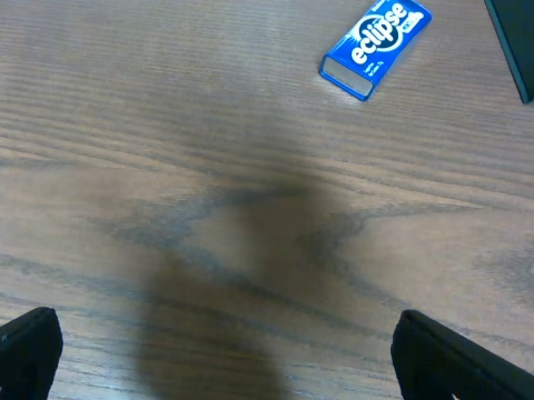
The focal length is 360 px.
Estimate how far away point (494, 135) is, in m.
0.23
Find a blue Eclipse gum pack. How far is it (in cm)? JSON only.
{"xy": [356, 65], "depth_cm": 22.6}
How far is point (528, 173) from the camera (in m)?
0.22
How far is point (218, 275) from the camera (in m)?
0.20
